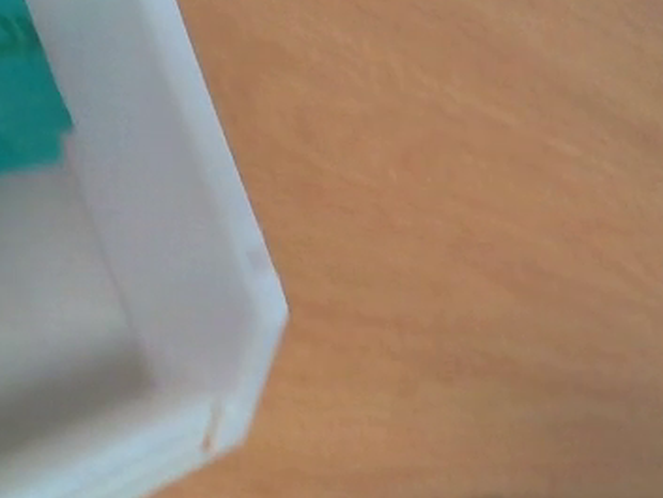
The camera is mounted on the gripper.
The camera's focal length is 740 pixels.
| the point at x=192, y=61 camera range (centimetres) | 20.2 |
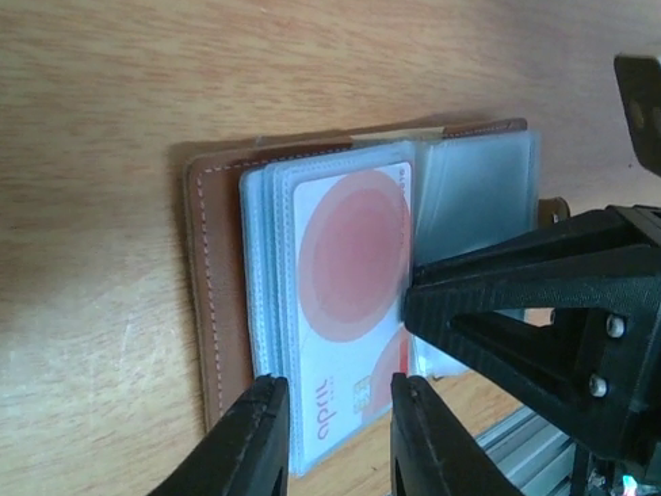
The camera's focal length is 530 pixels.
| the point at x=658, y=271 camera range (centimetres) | 14.6 |
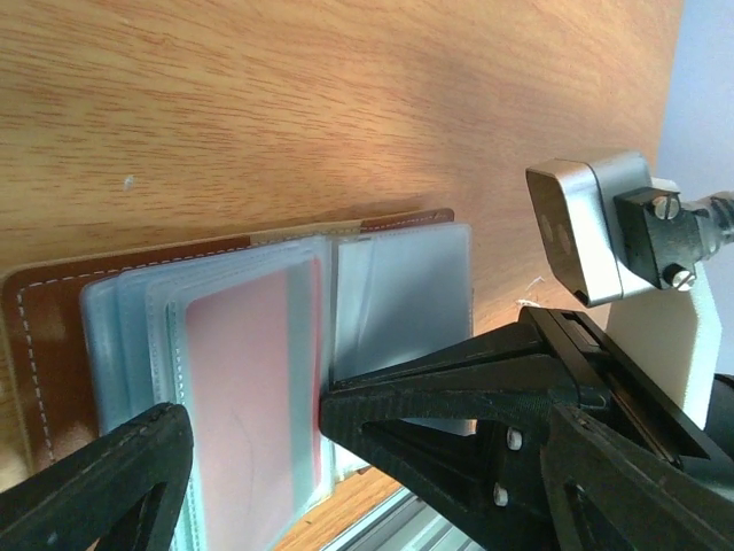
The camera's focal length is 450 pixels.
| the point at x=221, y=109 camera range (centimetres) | 11.7 |
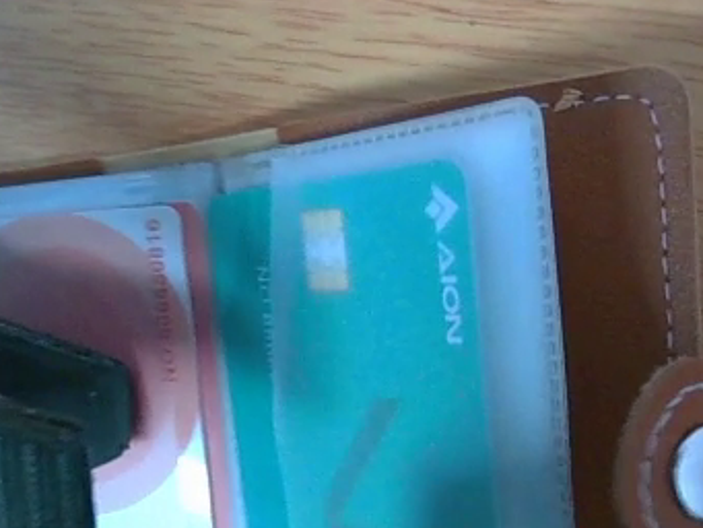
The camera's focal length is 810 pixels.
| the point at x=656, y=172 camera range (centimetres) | 8.9 |
